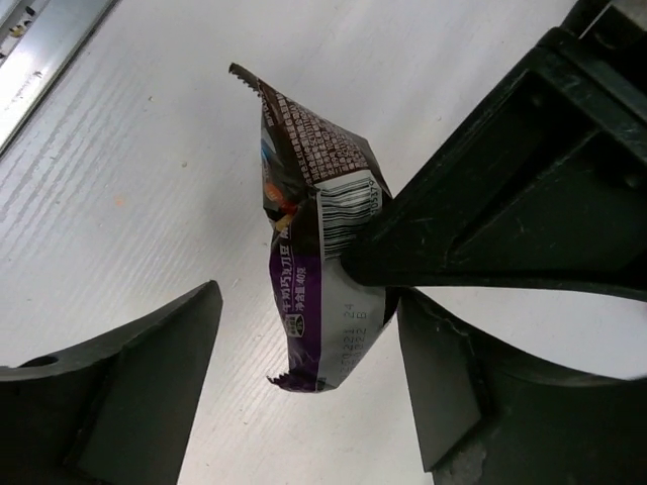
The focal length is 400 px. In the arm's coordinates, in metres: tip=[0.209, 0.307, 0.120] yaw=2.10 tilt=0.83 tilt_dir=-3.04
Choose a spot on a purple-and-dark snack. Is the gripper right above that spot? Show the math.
Purple-and-dark snack: at (325, 187)
Going straight down, the gripper lands at: (307, 292)
Error right in the picture ≈ -0.005 m (measured parallel to the ground, though from here the point appears right of the landing spot)
Error up in the picture ≈ 0.039 m
Picture right, in the arm's axes = (cos(yaw), sin(yaw)) = (cos(2.10), sin(2.10)) = (-0.505, 0.863)
Picture up, in the arm's axes = (-sin(yaw), cos(yaw)) = (-0.863, -0.505)
Move = error right · picture right + error up · picture up = -0.005 · (-0.505, 0.863) + 0.039 · (-0.863, -0.505) = (-0.031, -0.024) m
Target = tip + move = (0.209, 0.307) + (-0.031, -0.024) = (0.178, 0.283) m
Length of the move = √((-0.031)² + (-0.024)²) = 0.039 m
Lined up (within 0.02 m)? 0.039 ≥ 0.02, so no
